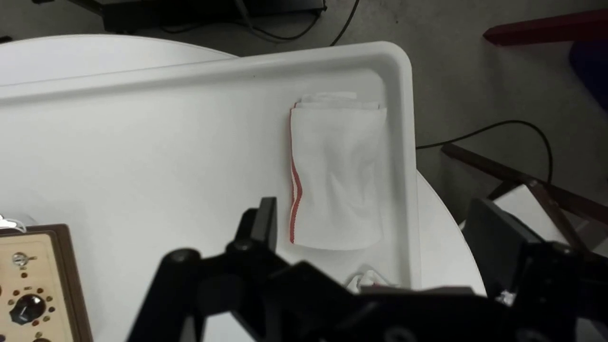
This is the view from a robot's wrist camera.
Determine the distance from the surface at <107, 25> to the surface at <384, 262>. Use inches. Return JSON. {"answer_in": 42.9}
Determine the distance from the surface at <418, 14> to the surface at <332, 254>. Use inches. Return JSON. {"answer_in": 42.2}
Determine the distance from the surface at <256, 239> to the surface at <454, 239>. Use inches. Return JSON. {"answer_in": 14.7}
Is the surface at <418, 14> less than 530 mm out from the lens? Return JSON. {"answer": false}
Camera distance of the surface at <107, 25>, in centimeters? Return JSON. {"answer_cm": 105.4}
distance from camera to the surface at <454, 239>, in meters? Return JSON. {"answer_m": 0.429}
